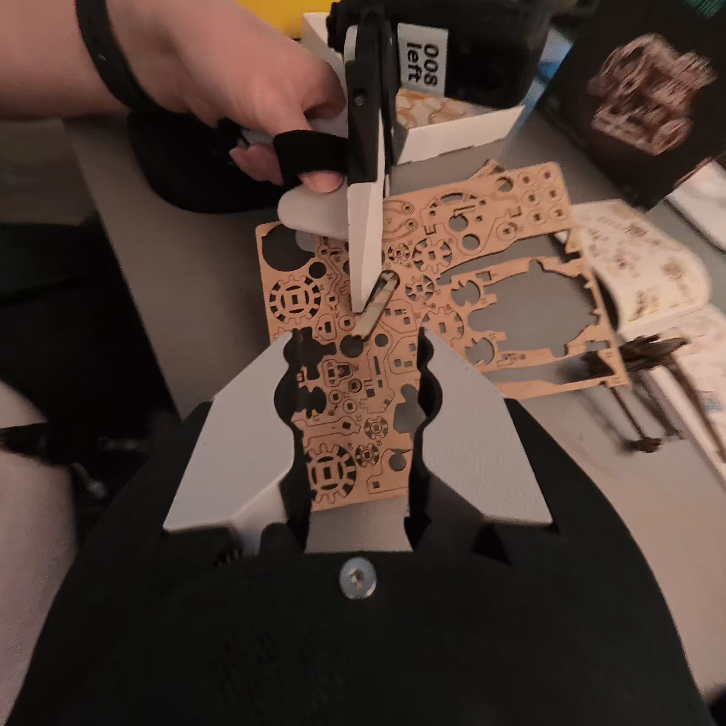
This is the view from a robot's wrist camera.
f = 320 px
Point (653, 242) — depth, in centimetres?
About 32.7 cm.
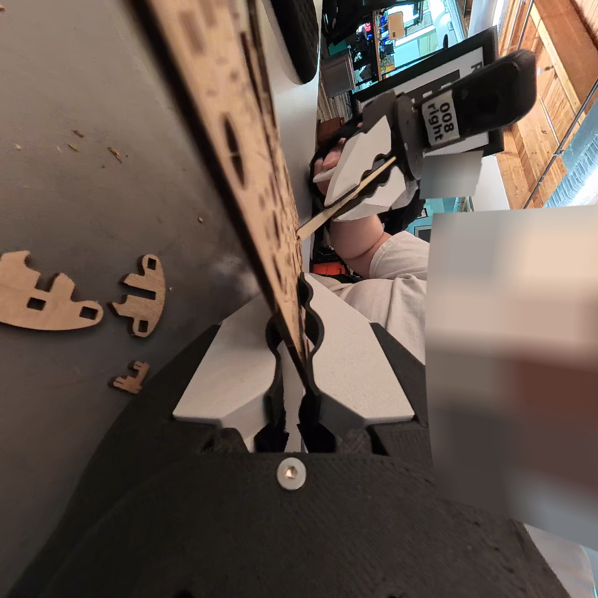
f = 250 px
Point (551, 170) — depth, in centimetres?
About 406.5 cm.
